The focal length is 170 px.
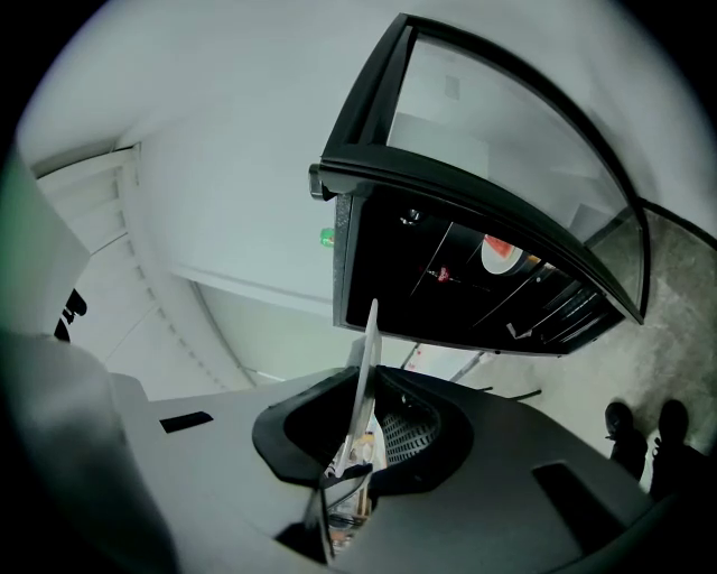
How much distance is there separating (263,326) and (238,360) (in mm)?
1263

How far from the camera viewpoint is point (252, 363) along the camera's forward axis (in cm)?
191.6

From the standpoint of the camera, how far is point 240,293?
2.877ft

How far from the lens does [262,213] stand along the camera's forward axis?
623 mm

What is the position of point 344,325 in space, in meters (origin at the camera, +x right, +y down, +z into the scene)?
(-0.050, 0.098, 0.404)

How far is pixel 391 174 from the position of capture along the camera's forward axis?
0.11 metres

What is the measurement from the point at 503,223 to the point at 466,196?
4.4cm

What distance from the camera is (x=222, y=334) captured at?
1609mm

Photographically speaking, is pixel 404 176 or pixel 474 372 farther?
pixel 474 372

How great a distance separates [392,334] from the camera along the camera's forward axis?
1.353 ft

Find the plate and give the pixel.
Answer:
(364,363)

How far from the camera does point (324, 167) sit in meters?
0.11

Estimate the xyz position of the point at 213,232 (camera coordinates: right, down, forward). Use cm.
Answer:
(-78.5, -27.3, 68.0)

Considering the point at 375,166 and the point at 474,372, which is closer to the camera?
the point at 375,166

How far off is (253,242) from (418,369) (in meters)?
1.47

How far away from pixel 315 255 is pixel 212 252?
642mm

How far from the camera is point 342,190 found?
133 millimetres

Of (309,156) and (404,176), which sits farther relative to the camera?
(309,156)
